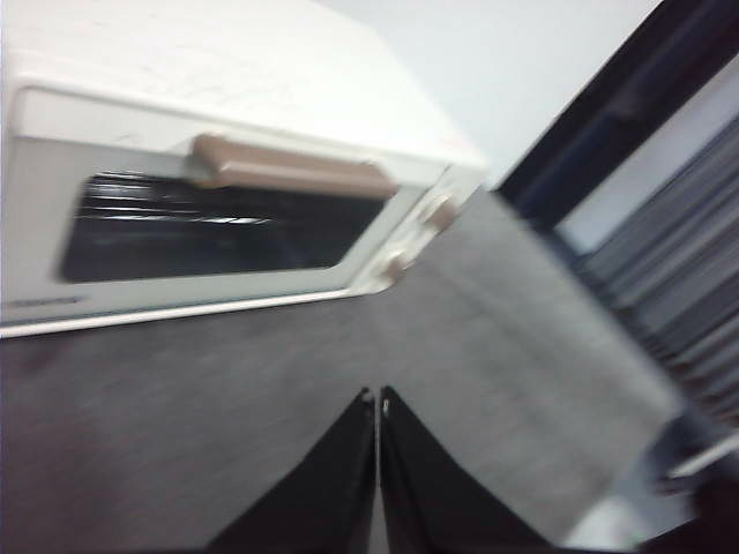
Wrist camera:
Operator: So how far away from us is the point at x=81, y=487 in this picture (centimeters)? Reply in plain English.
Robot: In camera coordinates, the point at x=81, y=487 has a depth of 30 centimeters.
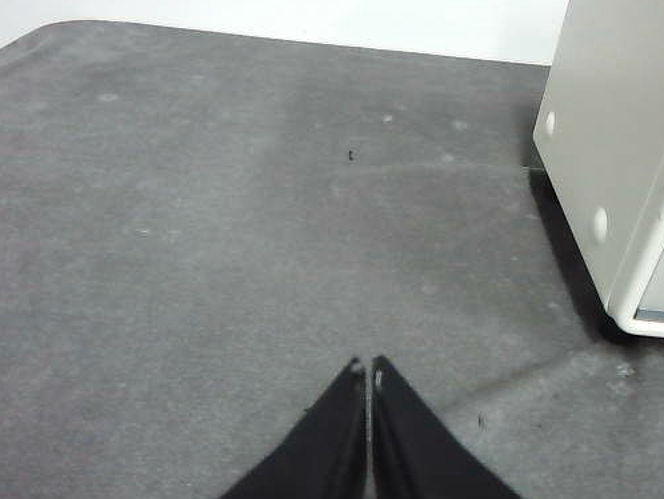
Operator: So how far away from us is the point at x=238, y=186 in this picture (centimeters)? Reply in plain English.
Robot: In camera coordinates, the point at x=238, y=186 has a depth of 41 centimeters.
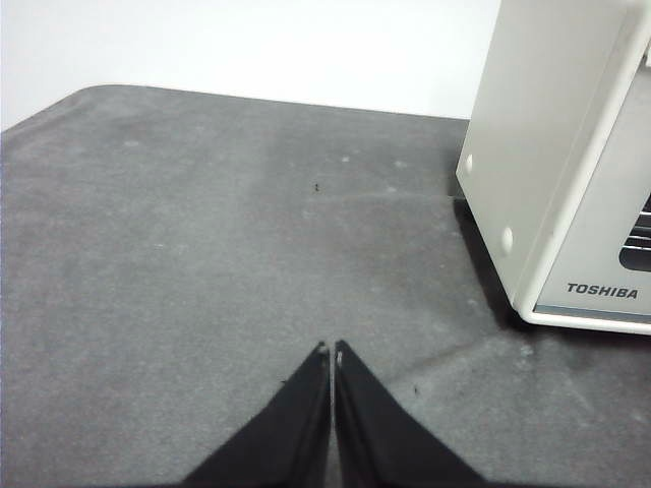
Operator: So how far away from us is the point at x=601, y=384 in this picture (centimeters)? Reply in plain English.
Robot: In camera coordinates, the point at x=601, y=384 has a depth of 28 centimeters.
